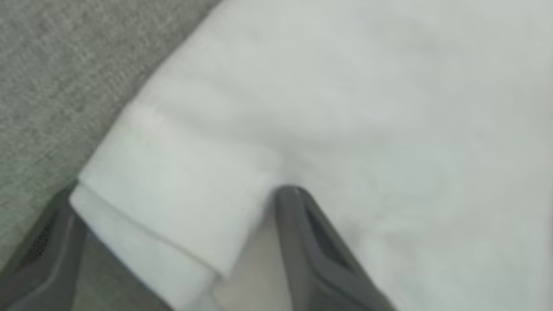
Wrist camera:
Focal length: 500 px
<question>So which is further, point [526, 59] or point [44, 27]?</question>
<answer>point [526, 59]</answer>
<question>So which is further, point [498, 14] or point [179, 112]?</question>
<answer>point [498, 14]</answer>
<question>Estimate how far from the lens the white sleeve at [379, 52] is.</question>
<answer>approx. 4.1 inches</answer>
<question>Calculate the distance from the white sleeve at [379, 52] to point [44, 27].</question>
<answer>approx. 2.5 inches</answer>
